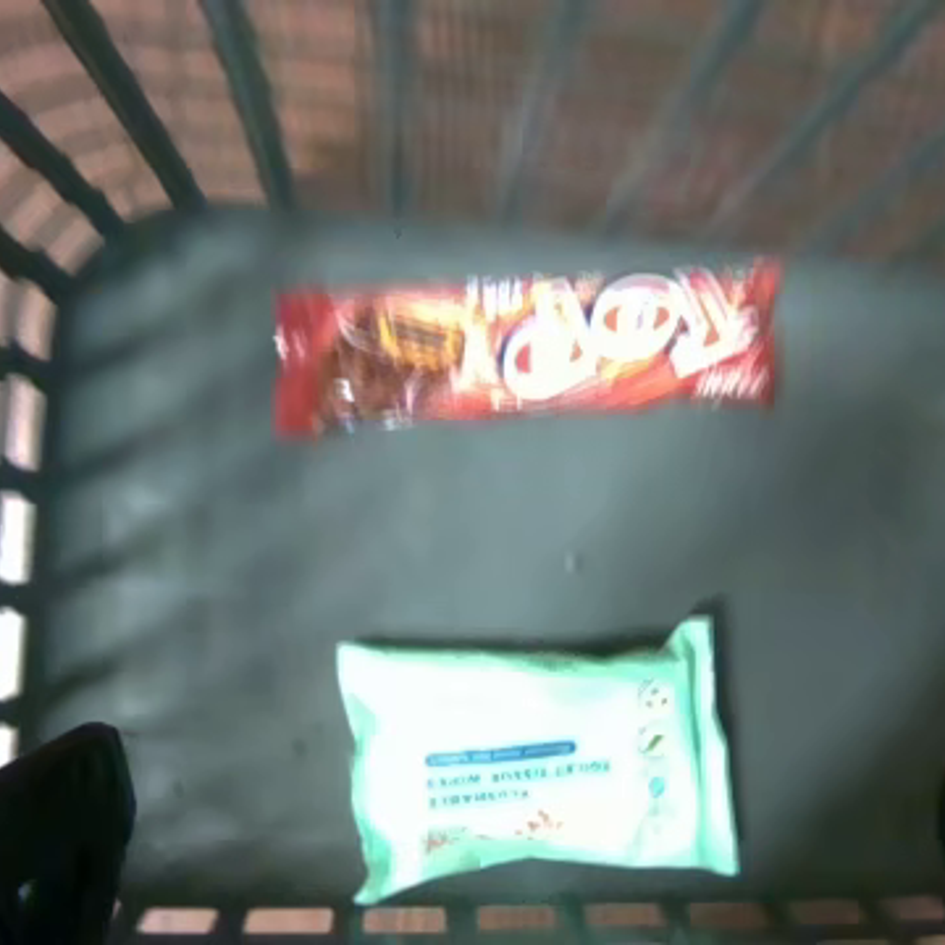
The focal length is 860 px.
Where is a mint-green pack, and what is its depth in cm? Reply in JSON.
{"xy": [536, 762], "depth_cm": 28.1}
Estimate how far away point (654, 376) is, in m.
0.306
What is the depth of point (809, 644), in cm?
31.9
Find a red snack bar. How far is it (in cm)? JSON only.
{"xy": [523, 355], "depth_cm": 29.4}
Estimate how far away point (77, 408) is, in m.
0.281
